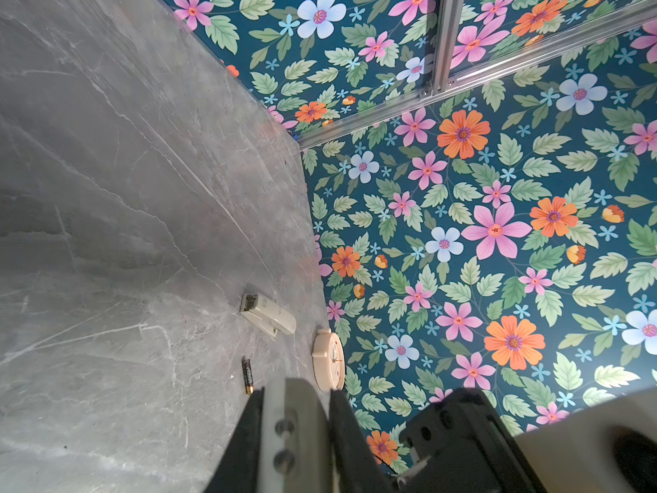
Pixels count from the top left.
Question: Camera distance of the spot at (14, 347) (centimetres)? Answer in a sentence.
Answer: From the lens, the spot at (14, 347) is about 15.5 cm away.

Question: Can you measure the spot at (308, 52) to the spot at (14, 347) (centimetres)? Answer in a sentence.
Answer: The direct distance between the spot at (308, 52) and the spot at (14, 347) works out to 60.1 cm.

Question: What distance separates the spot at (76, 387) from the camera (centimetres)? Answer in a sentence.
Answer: From the viewpoint of this photo, the spot at (76, 387) is 18.4 cm away.

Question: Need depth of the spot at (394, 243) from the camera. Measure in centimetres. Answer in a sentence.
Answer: The spot at (394, 243) sits 80.0 cm from the camera.

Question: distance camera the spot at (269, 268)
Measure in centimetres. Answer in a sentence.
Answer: The spot at (269, 268) is at a depth of 50.2 cm.

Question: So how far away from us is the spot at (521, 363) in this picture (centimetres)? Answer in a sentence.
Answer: In this image, the depth of the spot at (521, 363) is roughly 70.8 cm.

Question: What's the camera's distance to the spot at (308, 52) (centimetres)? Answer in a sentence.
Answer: Relative to the camera, the spot at (308, 52) sits at a depth of 55.1 cm.

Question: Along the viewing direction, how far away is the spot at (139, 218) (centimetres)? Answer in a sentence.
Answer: The spot at (139, 218) appears at a camera distance of 25.9 cm.

